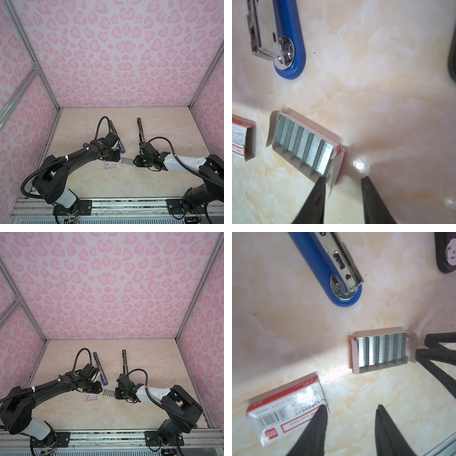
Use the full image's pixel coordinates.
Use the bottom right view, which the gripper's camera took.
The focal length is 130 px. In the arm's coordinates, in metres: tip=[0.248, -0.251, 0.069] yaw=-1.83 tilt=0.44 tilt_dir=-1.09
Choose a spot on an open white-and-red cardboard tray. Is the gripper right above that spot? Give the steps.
Open white-and-red cardboard tray: at (353, 357)
Going straight down, the gripper lands at: (331, 374)
Error right in the picture ≈ 0.025 m
Error up in the picture ≈ 0.017 m
Picture right, in the arm's axes = (cos(yaw), sin(yaw)) = (cos(-1.83), sin(-1.83)) = (-0.256, -0.967)
Picture up, in the arm's axes = (-sin(yaw), cos(yaw)) = (0.967, -0.256)
Move = error right × picture right + error up × picture up = 0.025 × (-0.256, -0.967) + 0.017 × (0.967, -0.256) = (0.010, -0.029) m
New position = tip + move = (0.248, -0.251) + (0.010, -0.029) = (0.258, -0.280) m
Length of the move = √(0.010² + (-0.029)²) = 0.031 m
Lined up (within 0.02 m)? 0.031 ≥ 0.02, so no
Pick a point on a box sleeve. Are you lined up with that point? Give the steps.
Box sleeve: at (288, 411)
Going straight down, the gripper lands at: (331, 374)
Error right in the picture ≈ -0.046 m
Error up in the picture ≈ -0.025 m
Picture right, in the arm's axes = (cos(yaw), sin(yaw)) = (cos(-1.83), sin(-1.83)) = (-0.256, -0.967)
Picture up, in the arm's axes = (-sin(yaw), cos(yaw)) = (0.967, -0.256)
Move = error right × picture right + error up × picture up = -0.046 × (-0.256, -0.967) + (-0.025) × (0.967, -0.256) = (-0.012, 0.051) m
New position = tip + move = (0.248, -0.251) + (-0.012, 0.051) = (0.236, -0.200) m
Length of the move = √((-0.012)² + 0.051²) = 0.052 m
Lined up (within 0.02 m)? 0.052 ≥ 0.02, so no
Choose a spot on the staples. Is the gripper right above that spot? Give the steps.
Staples: at (381, 351)
Going straight down, the gripper lands at: (331, 374)
Error right in the picture ≈ 0.063 m
Error up in the picture ≈ 0.020 m
Picture right, in the arm's axes = (cos(yaw), sin(yaw)) = (cos(-1.83), sin(-1.83)) = (-0.256, -0.967)
Picture up, in the arm's axes = (-sin(yaw), cos(yaw)) = (0.967, -0.256)
Move = error right × picture right + error up × picture up = 0.063 × (-0.256, -0.967) + 0.020 × (0.967, -0.256) = (0.003, -0.066) m
New position = tip + move = (0.248, -0.251) + (0.003, -0.066) = (0.251, -0.317) m
Length of the move = √(0.003² + (-0.066)²) = 0.066 m
Lined up (within 0.02 m)? 0.066 ≥ 0.02, so no
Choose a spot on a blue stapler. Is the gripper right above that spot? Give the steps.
Blue stapler: at (325, 258)
Going straight down, the gripper lands at: (331, 374)
Error right in the picture ≈ -0.006 m
Error up in the picture ≈ 0.106 m
Picture right, in the arm's axes = (cos(yaw), sin(yaw)) = (cos(-1.83), sin(-1.83)) = (-0.256, -0.967)
Picture up, in the arm's axes = (-sin(yaw), cos(yaw)) = (0.967, -0.256)
Move = error right × picture right + error up × picture up = -0.006 × (-0.256, -0.967) + 0.106 × (0.967, -0.256) = (0.104, -0.021) m
New position = tip + move = (0.248, -0.251) + (0.104, -0.021) = (0.352, -0.272) m
Length of the move = √(0.104² + (-0.021)²) = 0.106 m
Lined up (within 0.02 m)? 0.106 ≥ 0.02, so no
